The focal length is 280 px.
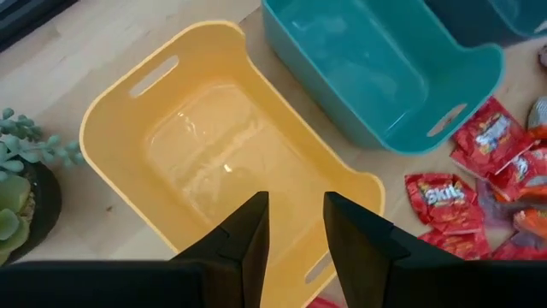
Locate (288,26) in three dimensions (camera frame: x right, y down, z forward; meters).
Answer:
(0.013, -0.136, 0.289)

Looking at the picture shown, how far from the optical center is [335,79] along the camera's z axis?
29.3cm

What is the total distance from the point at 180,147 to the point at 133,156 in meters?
0.041

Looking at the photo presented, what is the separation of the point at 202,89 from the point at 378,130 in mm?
185

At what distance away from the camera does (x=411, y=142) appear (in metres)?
0.243

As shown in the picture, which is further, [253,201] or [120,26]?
[120,26]

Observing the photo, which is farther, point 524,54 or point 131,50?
point 524,54

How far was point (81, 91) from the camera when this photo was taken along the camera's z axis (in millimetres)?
263

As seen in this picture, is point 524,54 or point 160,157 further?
point 524,54

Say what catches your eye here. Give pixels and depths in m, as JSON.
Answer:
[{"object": "yellow plastic bin", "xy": [115, 115], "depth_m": 0.207}]

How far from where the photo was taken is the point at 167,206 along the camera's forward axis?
0.232 m

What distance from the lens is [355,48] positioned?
29.9 cm

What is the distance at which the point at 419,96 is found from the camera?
11.89 inches

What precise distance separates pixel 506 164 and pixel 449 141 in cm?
5.7

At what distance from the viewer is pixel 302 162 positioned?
27.8 centimetres

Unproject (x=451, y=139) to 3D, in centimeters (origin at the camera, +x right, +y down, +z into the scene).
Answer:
(19.8, -1.9, 31.0)

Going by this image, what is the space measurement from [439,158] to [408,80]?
0.305 ft

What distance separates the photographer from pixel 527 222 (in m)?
0.290
